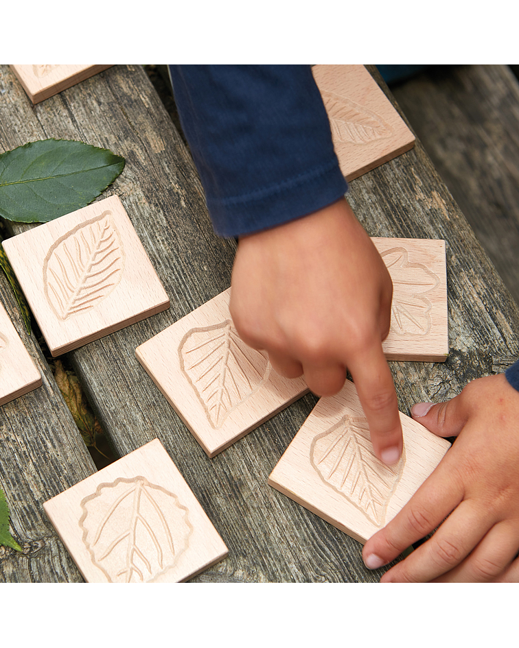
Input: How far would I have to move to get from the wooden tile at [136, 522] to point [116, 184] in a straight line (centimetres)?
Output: around 20.0 centimetres
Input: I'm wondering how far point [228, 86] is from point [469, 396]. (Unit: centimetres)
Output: around 20.6 centimetres
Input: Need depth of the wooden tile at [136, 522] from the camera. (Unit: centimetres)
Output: around 41.7 centimetres
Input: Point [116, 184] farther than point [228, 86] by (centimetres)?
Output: around 9.2 centimetres
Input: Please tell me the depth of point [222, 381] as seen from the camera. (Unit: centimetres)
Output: around 44.1 centimetres
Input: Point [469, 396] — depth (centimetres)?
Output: around 43.0 centimetres
